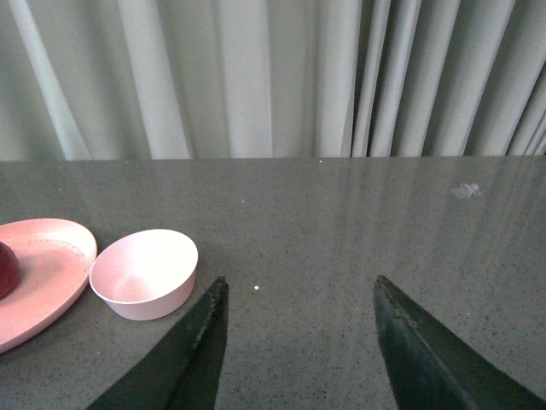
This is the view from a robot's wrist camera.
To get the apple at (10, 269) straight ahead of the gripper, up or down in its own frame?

Down.

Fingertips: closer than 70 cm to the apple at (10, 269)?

Yep.

